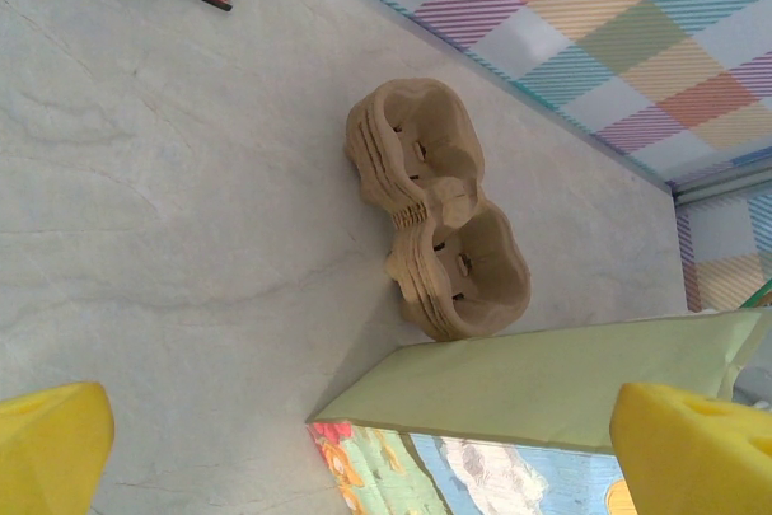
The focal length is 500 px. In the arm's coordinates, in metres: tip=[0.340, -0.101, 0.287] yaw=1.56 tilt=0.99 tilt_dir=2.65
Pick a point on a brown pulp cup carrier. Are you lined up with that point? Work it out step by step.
Brown pulp cup carrier: at (457, 263)
Going straight down, the gripper lands at: (104, 416)
Offset right in the picture ≈ 0.254 m
Offset up in the picture ≈ 0.126 m
Picture right, in the arm's axes = (cos(yaw), sin(yaw)) = (cos(1.56), sin(1.56)) = (0.011, 1.000)
Picture up, in the arm's axes = (-sin(yaw), cos(yaw)) = (-1.000, 0.011)
Move = offset right * picture right + offset up * picture up = 0.254 * (0.011, 1.000) + 0.126 * (-1.000, 0.011) = (-0.123, 0.255) m
Goal = tip + move = (0.340, -0.101) + (-0.123, 0.255) = (0.217, 0.154) m
Length of the move = sqrt((-0.123)^2 + 0.255^2) = 0.283 m
Lined up (within 0.02 m)? 0.283 >= 0.02, so no
